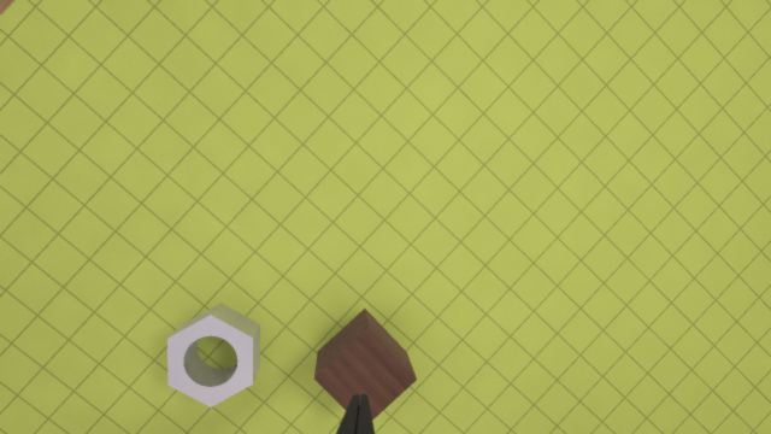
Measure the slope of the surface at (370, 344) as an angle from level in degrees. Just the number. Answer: 1
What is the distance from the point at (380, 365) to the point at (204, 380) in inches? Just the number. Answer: 3
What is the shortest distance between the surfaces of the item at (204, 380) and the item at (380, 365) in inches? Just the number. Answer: 1
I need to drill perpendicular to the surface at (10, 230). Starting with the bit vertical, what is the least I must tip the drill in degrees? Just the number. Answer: 0
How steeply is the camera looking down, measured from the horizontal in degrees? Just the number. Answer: 82
